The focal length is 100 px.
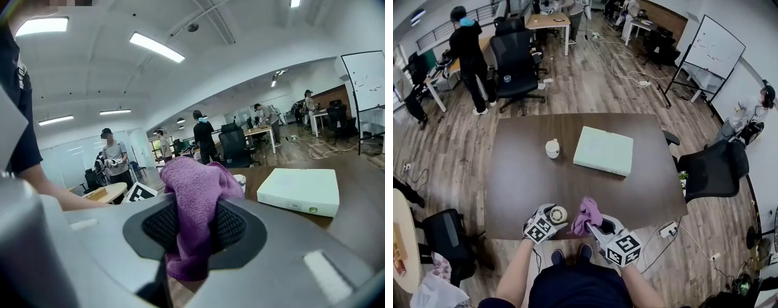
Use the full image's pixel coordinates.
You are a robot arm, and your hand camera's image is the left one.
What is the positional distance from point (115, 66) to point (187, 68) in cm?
234.2

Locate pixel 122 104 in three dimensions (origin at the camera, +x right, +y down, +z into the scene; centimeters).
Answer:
(-350.8, -234.5, 420.2)

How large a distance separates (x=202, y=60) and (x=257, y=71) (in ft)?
5.882

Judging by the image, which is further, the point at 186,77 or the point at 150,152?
the point at 150,152

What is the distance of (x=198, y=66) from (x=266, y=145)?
367.4cm

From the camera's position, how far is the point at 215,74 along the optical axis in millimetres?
2486

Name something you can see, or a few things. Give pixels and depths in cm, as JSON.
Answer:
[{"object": "purple cloth", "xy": [196, 197], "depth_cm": 8.6}]

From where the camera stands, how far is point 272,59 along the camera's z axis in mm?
1494

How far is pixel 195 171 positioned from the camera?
0.313ft

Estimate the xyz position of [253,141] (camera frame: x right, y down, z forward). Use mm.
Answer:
(2564, -488, 3872)

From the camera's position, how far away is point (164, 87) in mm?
3756

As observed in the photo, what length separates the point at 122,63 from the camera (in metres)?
2.011

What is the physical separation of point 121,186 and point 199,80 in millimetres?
3478

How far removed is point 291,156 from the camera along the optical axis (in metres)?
1.846

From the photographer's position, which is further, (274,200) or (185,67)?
(185,67)

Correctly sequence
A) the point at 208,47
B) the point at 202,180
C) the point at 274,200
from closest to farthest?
the point at 202,180 < the point at 274,200 < the point at 208,47

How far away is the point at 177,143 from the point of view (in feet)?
13.347

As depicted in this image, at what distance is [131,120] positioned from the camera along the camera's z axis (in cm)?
496.3
